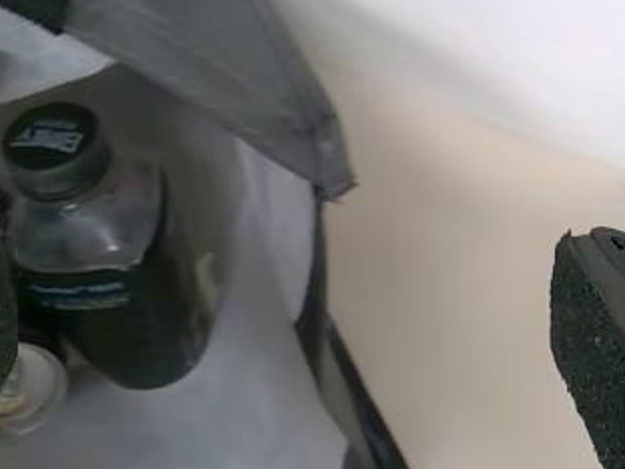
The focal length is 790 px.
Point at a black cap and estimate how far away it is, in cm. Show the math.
Position in the image: (55, 145)
Opposite edges: (11, 171), (98, 131)
Apparent size = √((98 - 11)² + (171 - 131)²) = 96 px
True size ≈ 3.5 cm
Distance from the camera = focal length · true size / apparent size = 790 · 3.5 / 96 = 28.8 cm
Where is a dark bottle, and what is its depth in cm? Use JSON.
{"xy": [101, 255], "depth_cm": 31.7}
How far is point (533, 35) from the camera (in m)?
0.453
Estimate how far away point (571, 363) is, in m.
0.109
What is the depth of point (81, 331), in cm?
35.6
